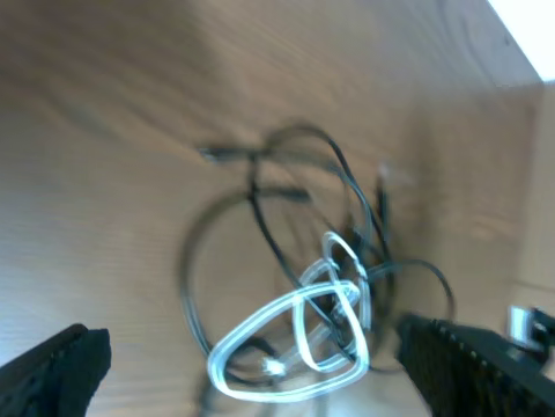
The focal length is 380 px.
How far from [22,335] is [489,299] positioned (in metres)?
0.71

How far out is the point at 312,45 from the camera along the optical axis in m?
0.32

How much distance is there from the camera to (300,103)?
313 mm

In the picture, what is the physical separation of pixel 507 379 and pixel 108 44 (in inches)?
8.94

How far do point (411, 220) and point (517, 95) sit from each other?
424 mm

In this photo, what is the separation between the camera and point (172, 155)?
237 millimetres

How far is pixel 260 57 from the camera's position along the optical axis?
28.0 cm

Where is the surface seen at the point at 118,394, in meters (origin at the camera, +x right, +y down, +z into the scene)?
(-0.098, 0.114, 0.224)

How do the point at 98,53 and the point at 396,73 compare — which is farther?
the point at 396,73

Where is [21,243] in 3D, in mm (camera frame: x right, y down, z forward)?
(-130, 18, 183)

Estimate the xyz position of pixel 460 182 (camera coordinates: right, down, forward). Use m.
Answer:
(0.262, -0.037, 0.550)

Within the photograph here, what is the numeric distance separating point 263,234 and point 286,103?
106mm

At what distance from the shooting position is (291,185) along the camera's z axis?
314mm

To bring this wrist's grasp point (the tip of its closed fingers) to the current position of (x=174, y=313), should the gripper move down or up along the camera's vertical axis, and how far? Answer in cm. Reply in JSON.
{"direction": "down", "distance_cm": 3.6}

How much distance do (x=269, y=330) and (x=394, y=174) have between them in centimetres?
22.5

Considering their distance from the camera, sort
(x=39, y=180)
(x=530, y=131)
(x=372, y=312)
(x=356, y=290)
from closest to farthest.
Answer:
1. (x=39, y=180)
2. (x=356, y=290)
3. (x=372, y=312)
4. (x=530, y=131)

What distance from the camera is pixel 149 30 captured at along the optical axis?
22.0cm

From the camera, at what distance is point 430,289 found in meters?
0.51

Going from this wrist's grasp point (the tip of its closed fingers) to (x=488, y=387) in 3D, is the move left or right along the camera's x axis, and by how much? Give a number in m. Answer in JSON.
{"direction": "right", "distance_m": 0.043}

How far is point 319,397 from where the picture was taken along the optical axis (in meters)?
0.36

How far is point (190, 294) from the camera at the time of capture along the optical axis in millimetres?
255

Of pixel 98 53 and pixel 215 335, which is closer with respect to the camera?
pixel 98 53

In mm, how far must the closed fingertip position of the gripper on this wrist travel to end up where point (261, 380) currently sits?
239

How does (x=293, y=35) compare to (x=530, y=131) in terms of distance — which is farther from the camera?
(x=530, y=131)

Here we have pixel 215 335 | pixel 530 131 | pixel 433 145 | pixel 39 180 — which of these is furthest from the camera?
pixel 530 131

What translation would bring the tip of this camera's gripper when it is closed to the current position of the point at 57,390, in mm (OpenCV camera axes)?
(-40, 5, -19)

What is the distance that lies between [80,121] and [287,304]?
21.3 cm
